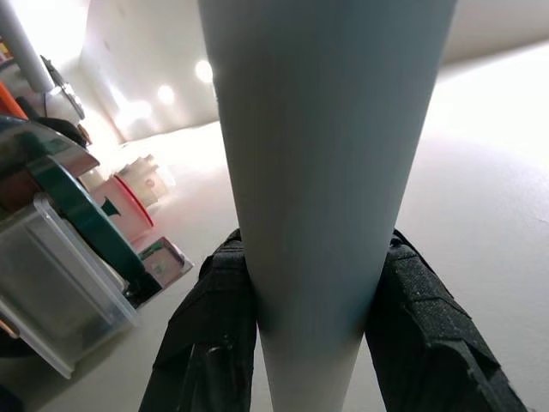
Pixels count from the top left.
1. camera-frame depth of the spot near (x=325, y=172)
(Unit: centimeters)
5.3cm.
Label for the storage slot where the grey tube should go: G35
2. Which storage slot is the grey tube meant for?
Slot G35
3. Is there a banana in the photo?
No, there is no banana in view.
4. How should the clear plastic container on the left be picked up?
Gently, without squeezing its sides hard
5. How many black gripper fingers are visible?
Two
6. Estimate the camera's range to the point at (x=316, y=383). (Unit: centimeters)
9.0cm.
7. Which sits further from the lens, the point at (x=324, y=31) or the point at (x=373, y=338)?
The point at (x=373, y=338).
